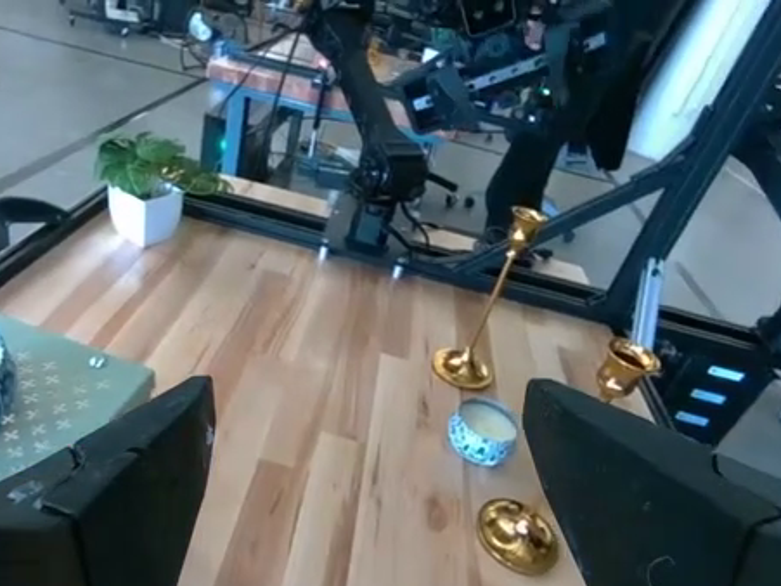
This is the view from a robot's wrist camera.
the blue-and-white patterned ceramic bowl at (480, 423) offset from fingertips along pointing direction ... 358 mm.
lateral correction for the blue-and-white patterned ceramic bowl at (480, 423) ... Right.
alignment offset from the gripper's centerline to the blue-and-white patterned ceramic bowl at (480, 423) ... 137 mm to the right; 214 mm down.
